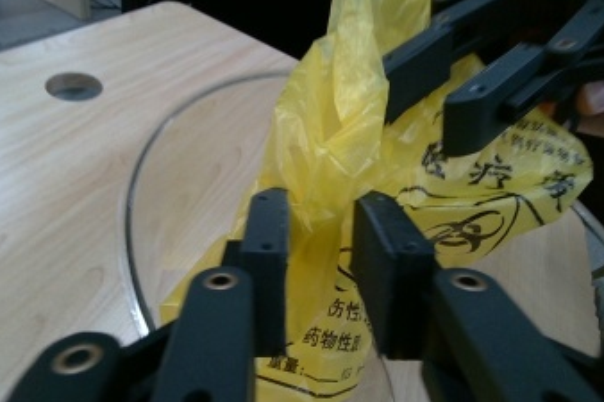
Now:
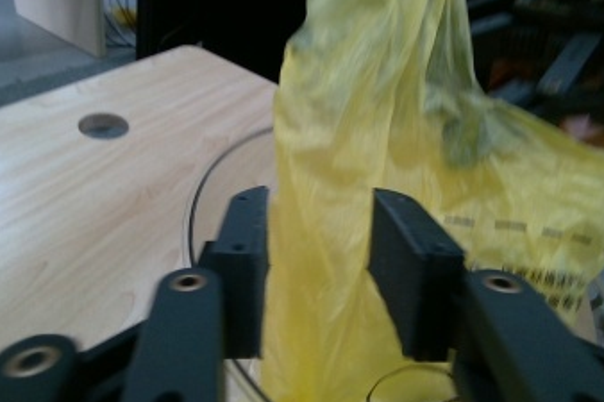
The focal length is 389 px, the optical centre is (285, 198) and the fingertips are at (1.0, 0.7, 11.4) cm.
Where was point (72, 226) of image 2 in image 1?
[36, 195]
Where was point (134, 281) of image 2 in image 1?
[104, 255]
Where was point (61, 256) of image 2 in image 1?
[22, 228]
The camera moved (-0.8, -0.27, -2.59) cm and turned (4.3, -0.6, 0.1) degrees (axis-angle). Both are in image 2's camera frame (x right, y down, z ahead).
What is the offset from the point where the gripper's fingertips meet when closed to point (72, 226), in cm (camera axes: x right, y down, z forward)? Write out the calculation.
Same point in image 1: (36, 195)
Lens distortion: small
Without the rotation = (36, 195) rotated by (-4.3, 0.6, -0.1) degrees = (41, 225)
Shift in x = 41 − 72 = -31 px
Pixels from centre = 41 − 285 = -244 px
Depth = (focal length × move right − pixels from centre × move ahead) ÷ shift = (389 × (-0.8) − (-244) × (-2.59)) ÷ (-31) = (-311.2 − 631.96) ÷ (-31) = -943.16 ÷ (-31) = 30.4 cm
Right of the camera ≈ -16.8 cm
Down from the camera ≈ 2.2 cm
From the fingertips = (right, down, depth) − fingertips = (-16.8, 2.2, 30.4) − (1.0, 0.7, 11.4) = (-17.8, 1.5, 19.0) cm
If I closed now, would that point be between the fingertips? no
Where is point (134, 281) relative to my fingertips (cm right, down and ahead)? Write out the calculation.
Same point in image 1: (104, 255)
Lens distortion: small
Without the rotation = (104, 255) rotated by (-4.3, 0.6, -0.1) degrees = (107, 285)
Shift in x = 107 − 134 = -27 px
Pixels from centre = 107 − 285 = -178 px
Depth = (focal length × move right − pixels from centre × move ahead) ÷ shift = (389 × (-0.8) − (-178) × (-2.59)) ÷ (-27) = (-311.2 − 461.02) ÷ (-27) = -772.22 ÷ (-27) = 28.6 cm
Right of the camera = (x − centre x) × depth ÷ focal length = (134 − 285) × 28.6 ÷ 389 = -11.1 cm
Down from the camera = (y − centre y) × depth ÷ focal length = (281 − 198) × 28.6 ÷ 389 = 6.1 cm
From the fingertips = (right, down, depth) − fingertips = (-11.1, 6.1, 28.6) − (1.0, 0.7, 11.4) = (-12.1, 5.4, 17.2) cm
If I closed now, would that point be between the fingertips? no
